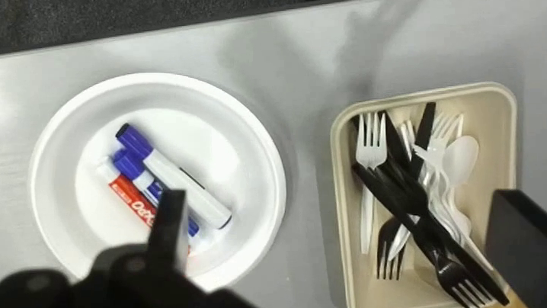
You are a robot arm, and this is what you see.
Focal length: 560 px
Find the real distance, not the image one, between pixel [520, 264] and pixel [475, 152]. Use m. Format: JSON
Answer: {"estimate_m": 0.371}
Pixel [446, 72] — depth? Use m. Format: JSON
Answer: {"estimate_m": 0.497}
So how far away from us is pixel [71, 139] in this picture? Use m. Format: JSON
Answer: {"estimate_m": 0.468}
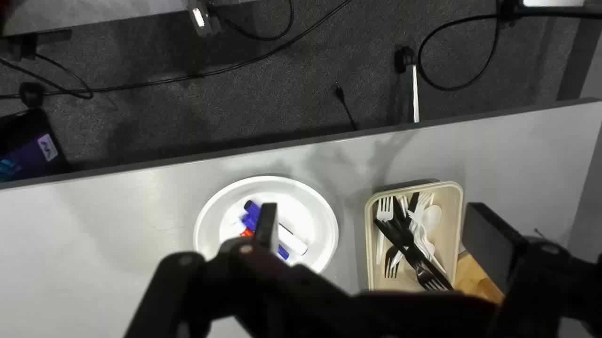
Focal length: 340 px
Find the real distance, not the image one, between pixel [349, 199] and pixel [554, 289]. Use m. Format: JSON
Answer: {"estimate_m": 0.468}
Pixel [533, 323] — depth? Use m. Format: JSON
Answer: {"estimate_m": 0.075}
So how far away from us is pixel [554, 289] in this picture? Use m. Format: JSON
Answer: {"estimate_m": 0.088}
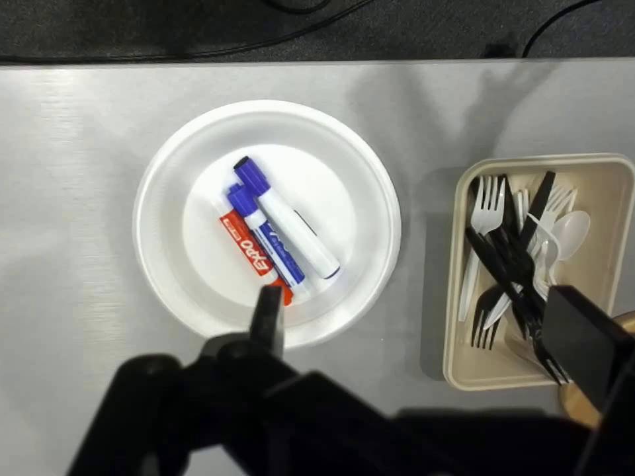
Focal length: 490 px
Find the real distance, not the image one, between pixel [100, 297] and pixel [285, 140]. Use m. Format: JSON
Answer: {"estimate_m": 0.223}
Pixel [285, 140] — depth? Use m. Format: JSON
Answer: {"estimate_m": 0.402}
So how far away from us is pixel [100, 297] in this picture? Use m. Format: JSON
Answer: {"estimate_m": 0.445}
